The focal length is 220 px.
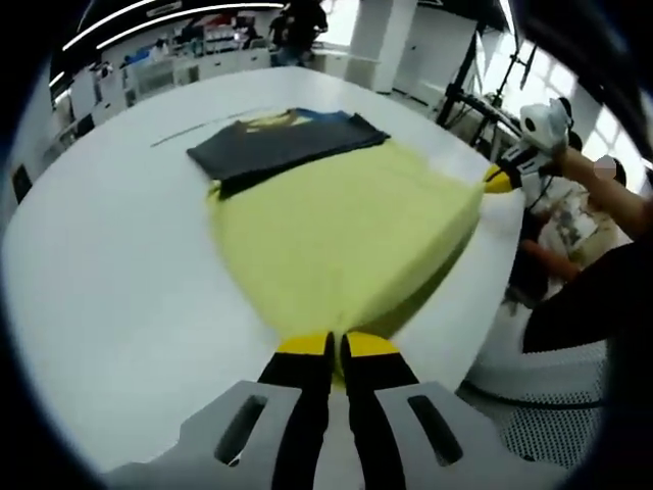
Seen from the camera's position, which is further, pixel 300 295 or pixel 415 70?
pixel 415 70

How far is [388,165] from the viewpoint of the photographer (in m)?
0.323

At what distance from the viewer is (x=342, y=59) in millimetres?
2211

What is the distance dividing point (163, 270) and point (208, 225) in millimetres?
68

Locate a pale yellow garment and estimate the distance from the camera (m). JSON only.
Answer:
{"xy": [342, 225], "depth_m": 0.226}

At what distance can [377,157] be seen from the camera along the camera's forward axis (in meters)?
0.333

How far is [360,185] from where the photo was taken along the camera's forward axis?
0.277 meters

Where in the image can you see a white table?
(112, 276)

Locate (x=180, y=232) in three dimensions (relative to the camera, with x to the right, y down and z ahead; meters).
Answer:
(-0.164, -0.008, 0.186)

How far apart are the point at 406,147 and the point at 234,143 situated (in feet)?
1.018

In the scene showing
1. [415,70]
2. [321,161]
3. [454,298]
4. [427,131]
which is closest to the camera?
[454,298]

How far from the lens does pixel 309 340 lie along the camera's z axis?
9.8 centimetres

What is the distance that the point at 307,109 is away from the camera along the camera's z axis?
0.407 m

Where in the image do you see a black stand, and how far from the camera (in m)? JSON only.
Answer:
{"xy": [455, 90], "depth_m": 0.577}

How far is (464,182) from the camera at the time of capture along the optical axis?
0.356 metres

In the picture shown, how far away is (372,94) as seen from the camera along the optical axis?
63.6 cm

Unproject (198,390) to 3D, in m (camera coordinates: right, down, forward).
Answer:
(-0.103, 0.113, 0.108)

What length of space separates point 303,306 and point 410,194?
0.685ft

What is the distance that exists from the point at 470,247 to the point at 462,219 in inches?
1.54

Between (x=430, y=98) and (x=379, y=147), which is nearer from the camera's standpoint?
(x=379, y=147)
